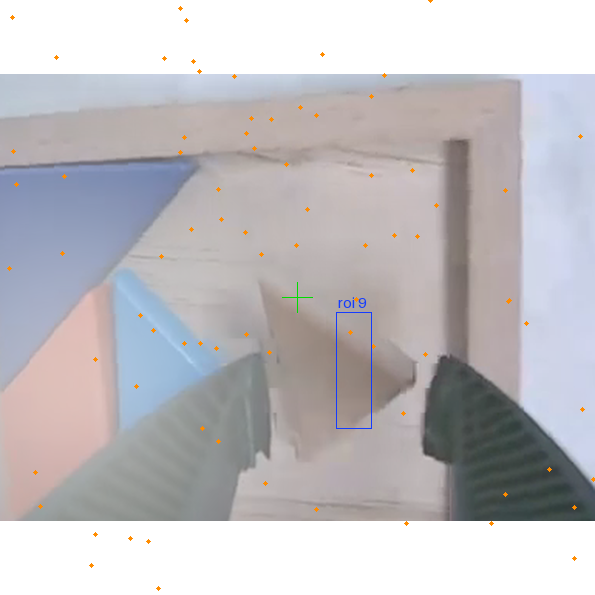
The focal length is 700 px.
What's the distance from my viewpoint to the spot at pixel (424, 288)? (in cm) 14.3 centimetres.
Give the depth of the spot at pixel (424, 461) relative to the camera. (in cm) 15.4 centimetres.
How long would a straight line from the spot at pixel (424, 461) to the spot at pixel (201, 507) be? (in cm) 6.9 centimetres.
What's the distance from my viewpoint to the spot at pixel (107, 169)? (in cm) 14.6 centimetres.
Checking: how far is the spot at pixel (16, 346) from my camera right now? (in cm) 15.8 centimetres.
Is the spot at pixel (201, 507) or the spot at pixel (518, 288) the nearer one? The spot at pixel (201, 507).
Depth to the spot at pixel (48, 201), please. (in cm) 14.9 centimetres.
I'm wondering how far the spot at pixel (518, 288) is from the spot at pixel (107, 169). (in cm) 8.7 centimetres.
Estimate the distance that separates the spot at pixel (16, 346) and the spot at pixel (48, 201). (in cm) 3.4 centimetres.
